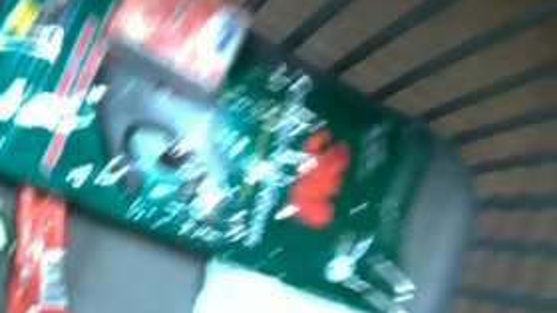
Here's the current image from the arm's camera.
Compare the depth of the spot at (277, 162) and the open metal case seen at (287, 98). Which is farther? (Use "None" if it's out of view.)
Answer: None
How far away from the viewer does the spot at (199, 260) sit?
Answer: About 40.3 cm
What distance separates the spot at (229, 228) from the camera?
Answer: About 39.7 cm
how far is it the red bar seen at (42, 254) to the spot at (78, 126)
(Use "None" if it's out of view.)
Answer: About 7.5 cm
